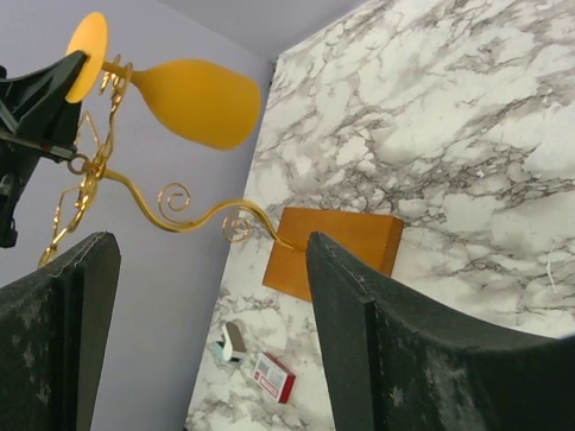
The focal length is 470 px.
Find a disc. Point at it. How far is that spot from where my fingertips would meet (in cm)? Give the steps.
Where the fingertips would meet: pixel (209, 246), depth ≈ 14.9 cm
Disc: pixel (90, 36), depth ≈ 37.3 cm
Forward = object depth - fingertip depth = 37.3 - 14.9 = 22.4 cm
Right of the fingertips ≈ -10.5 cm
Down from the fingertips ≈ -13.9 cm
Total distance = √(forward² + right² + down²) = √(22.4² + (-10.5)² + (-13.9)²) = 28.4 cm
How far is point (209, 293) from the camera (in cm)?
86.2
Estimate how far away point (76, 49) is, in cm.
39.0
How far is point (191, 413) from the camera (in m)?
0.762
